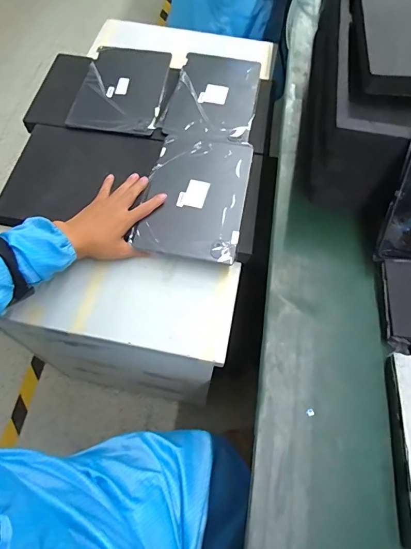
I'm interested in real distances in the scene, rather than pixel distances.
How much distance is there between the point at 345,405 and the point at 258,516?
5.71 inches

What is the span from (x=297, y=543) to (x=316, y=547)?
0.018 meters

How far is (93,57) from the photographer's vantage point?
0.807 meters

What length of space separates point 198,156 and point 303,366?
0.429 meters

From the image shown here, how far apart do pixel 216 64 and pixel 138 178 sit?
0.347 m

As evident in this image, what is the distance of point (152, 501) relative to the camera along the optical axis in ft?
1.609

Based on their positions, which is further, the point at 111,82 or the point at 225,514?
the point at 111,82

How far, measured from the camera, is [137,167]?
662 millimetres

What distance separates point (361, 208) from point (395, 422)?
0.914 feet

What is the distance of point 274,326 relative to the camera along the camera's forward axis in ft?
1.479

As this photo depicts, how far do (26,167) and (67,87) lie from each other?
21.1 cm

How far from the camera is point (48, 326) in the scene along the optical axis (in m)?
0.567

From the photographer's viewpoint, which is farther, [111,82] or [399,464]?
[111,82]

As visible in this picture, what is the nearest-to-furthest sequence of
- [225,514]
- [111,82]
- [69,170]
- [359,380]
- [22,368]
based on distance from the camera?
[359,380] → [225,514] → [69,170] → [111,82] → [22,368]

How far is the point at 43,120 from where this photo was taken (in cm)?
71.2

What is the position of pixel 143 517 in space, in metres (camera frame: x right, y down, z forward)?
(-0.079, 0.311, 0.472)

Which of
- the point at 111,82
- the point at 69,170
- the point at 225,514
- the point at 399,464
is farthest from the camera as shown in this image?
the point at 111,82

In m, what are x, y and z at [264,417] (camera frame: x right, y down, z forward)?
(0.065, 0.157, 0.406)

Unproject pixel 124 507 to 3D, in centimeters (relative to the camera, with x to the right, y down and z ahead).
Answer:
(-10.3, 29.6, 47.0)

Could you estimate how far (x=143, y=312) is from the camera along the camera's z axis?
0.586 m

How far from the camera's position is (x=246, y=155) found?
0.684m

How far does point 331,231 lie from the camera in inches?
20.83

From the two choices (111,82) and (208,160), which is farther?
(111,82)
